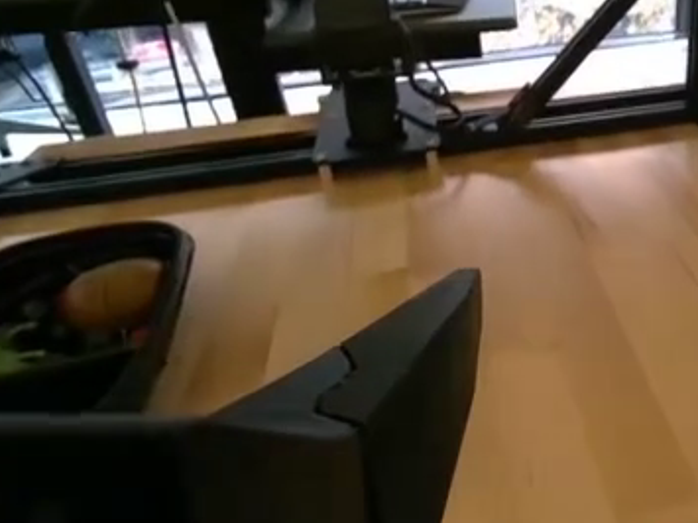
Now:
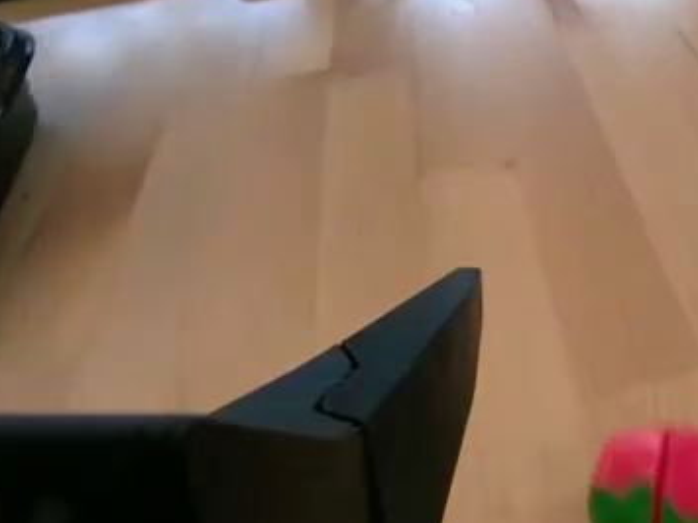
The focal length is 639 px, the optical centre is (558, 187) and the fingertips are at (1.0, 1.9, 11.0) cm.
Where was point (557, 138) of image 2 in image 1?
[585, 329]
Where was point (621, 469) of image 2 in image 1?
out of view
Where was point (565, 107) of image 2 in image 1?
[590, 305]
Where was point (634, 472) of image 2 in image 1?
out of view
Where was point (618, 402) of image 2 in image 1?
[645, 522]
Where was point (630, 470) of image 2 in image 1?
out of view
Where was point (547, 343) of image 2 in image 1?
[588, 479]
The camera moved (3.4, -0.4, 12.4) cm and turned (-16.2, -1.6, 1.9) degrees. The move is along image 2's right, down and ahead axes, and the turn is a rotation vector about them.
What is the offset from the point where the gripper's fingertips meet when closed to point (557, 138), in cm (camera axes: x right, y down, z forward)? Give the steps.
Match in image 1: (585, 329)
Lens distortion: small
With the camera's turn undone = (585, 329) rotated by (16.2, 1.6, -1.9) degrees = (604, 145)
Parallax in x = 604 - 557 = 47 px
Pixels from centre = 604 - 558 = 46 px
Depth = (focal length · move right - pixels from centre · move ahead) / parallax = (639 · 3.4 - 46 · 12.4) / 47 = (2172.6 - 570.4) / 47 = 1602.2 / 47 = 34.1 cm
Right of the camera = (x - centre x) · depth / focal length = (557 - 558) · 34.1 / 639 = -0.1 cm
Down from the camera = (y - centre y) · depth / focal length = (138 - 187) · 34.1 / 639 = -2.6 cm
Offset = (right, down, depth) - fingertips = (-0.1, -2.6, 34.1) - (1.0, 1.9, 11.0) = (-1.1, -4.5, 23.1) cm
If I closed now, would that point be between the fingertips? no
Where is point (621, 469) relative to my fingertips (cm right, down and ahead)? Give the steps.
Match in image 1: out of view, so can't triangulate
Depth by eye ≈ 17.0 cm
Right of the camera = (x - centre x) · depth / focal length = (621 - 558) · 17.0 / 639 = 1.7 cm
Down from the camera = (y - centre y) · depth / focal length = (469 - 187) · 17.0 / 639 = 7.5 cm
Offset = (right, down, depth) - fingertips = (1.7, 7.5, 17.0) - (1.0, 1.9, 11.0) = (0.7, 5.6, 6.0) cm
If I closed now, would that point be between the fingertips? no
